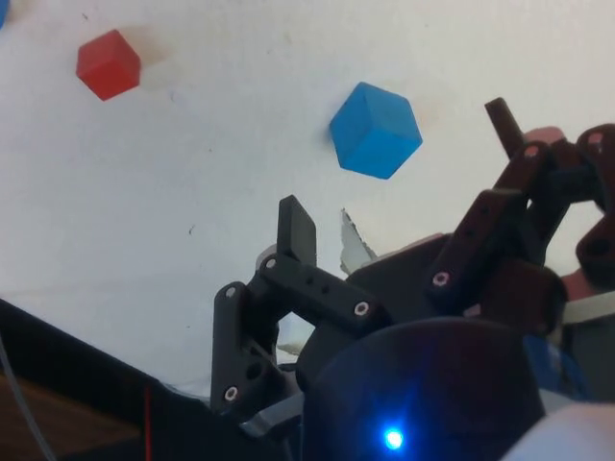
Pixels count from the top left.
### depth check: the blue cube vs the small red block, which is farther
blue cube

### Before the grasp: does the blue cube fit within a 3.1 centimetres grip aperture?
No

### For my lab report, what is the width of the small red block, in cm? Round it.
4

